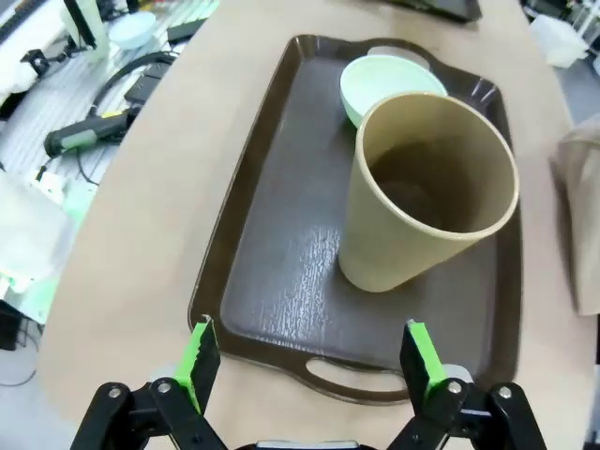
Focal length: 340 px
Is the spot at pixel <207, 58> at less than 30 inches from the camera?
yes
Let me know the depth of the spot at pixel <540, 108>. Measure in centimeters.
Approximately 39.6 centimeters.
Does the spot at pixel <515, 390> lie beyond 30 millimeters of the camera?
yes
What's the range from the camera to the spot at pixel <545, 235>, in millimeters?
Roughly 316 millimeters.
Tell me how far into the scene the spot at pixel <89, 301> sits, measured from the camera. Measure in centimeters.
Around 27.9 centimeters.
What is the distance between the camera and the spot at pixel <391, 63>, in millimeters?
About 337 millimeters.
